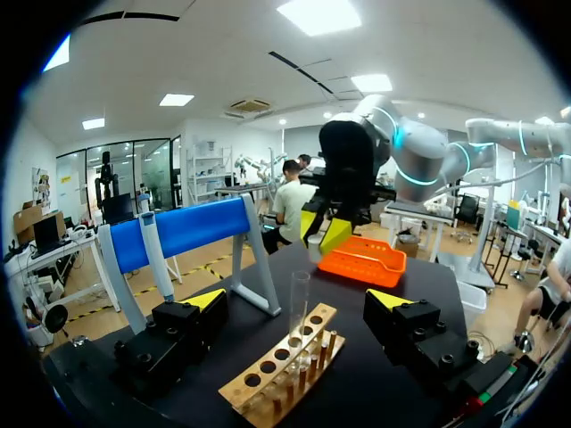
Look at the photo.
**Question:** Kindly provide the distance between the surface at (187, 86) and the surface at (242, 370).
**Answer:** 3.53 meters

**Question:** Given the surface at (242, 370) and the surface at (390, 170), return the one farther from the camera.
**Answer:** The surface at (390, 170)

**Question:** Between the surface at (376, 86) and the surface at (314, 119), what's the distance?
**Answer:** 2.69 meters

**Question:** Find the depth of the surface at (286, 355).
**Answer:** 0.30 meters

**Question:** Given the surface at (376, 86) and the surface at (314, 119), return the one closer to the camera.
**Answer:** The surface at (376, 86)

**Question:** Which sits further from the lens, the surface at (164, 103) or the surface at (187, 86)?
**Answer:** The surface at (164, 103)

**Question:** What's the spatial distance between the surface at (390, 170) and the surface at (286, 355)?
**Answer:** 5.12 meters

